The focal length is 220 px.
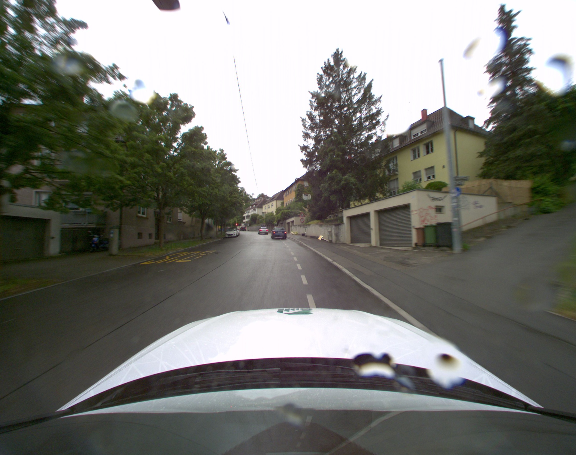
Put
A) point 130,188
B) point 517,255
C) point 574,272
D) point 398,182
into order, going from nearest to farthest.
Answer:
point 574,272
point 517,255
point 130,188
point 398,182

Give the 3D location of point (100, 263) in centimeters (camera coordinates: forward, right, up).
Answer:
(1001, -889, -173)

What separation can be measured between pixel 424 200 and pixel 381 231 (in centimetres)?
306

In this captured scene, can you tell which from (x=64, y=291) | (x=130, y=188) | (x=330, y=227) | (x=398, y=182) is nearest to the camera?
(x=64, y=291)

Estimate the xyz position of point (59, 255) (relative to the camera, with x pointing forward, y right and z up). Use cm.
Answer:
(1258, -1357, -168)

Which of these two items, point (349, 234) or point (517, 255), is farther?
point (349, 234)

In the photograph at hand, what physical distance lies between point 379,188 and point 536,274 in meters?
19.2

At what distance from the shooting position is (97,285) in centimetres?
631

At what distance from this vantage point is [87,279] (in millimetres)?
7292

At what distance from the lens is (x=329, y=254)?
37.4 feet

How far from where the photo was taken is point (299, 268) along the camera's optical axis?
26.0 ft

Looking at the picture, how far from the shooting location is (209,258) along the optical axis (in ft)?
34.9

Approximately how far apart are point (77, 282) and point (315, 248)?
1133 centimetres

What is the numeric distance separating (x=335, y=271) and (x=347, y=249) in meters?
6.04

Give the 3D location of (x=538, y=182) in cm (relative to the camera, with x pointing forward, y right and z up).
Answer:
(1316, 1507, 264)

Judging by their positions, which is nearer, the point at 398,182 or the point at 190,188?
the point at 190,188

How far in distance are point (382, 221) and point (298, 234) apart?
1822 centimetres

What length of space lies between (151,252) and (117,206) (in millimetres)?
3335

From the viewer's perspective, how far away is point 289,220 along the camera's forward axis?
146 ft

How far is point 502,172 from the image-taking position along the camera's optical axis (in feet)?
50.3

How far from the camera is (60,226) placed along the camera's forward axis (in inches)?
499

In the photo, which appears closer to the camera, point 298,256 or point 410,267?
point 410,267

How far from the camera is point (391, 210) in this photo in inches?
510
